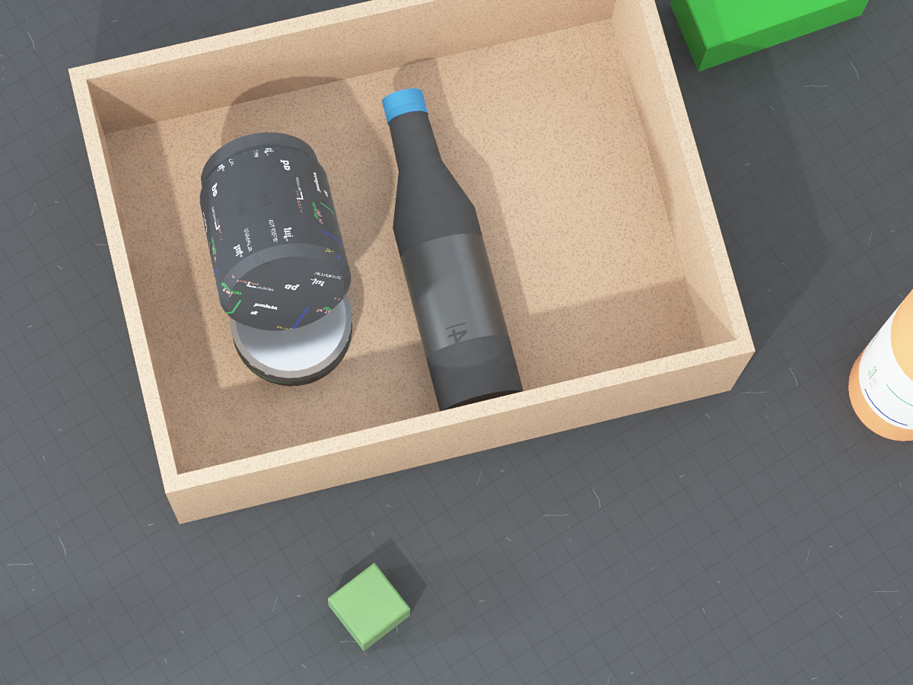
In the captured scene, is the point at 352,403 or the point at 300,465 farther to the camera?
the point at 352,403

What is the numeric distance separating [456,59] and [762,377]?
0.321 metres

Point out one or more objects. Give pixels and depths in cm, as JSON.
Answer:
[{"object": "jar", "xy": [272, 232], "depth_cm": 166.6}, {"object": "block", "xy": [369, 606], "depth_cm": 170.8}]

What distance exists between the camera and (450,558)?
5.767ft

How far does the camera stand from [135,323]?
5.469ft

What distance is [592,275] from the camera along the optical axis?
180.6 cm

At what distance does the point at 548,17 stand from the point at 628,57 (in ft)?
0.212

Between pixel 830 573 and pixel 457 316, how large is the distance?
0.318 m

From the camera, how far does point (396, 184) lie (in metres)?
1.818

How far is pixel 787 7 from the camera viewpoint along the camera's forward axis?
1809 mm

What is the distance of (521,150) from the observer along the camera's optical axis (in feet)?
5.993

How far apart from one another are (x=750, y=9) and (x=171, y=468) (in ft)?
1.756

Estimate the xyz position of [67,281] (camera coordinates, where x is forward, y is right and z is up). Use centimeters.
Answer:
(179.6, -27.7, 4.4)

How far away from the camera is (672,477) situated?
177.6 cm

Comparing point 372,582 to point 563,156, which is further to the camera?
point 563,156

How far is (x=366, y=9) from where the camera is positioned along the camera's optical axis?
1724mm

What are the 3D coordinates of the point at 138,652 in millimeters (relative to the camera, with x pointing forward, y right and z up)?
(1735, -219, -213)
